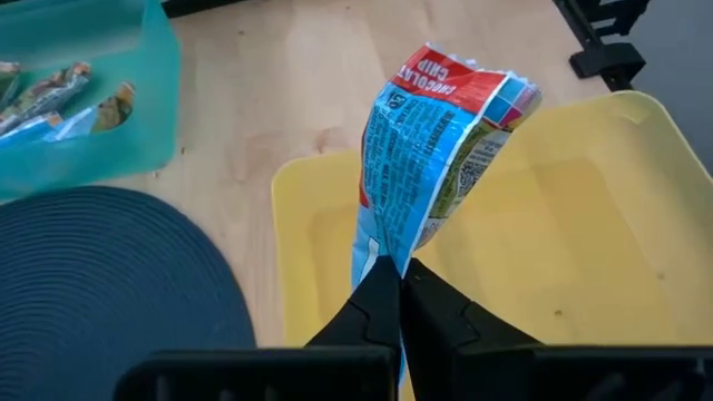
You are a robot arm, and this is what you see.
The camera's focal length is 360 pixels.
closer one (the blue granola bar seen at (x=429, y=156), pixel (x=642, y=149)) - the blue granola bar seen at (x=429, y=156)
farther from viewpoint pixel (x=614, y=304) vs pixel (x=255, y=75) - pixel (x=255, y=75)
sensor-to-pixel (x=117, y=292) distance - 28 centimeters
spatial distance the yellow tray seen at (x=589, y=223) to the blue granola bar seen at (x=429, y=156) - 24 centimeters
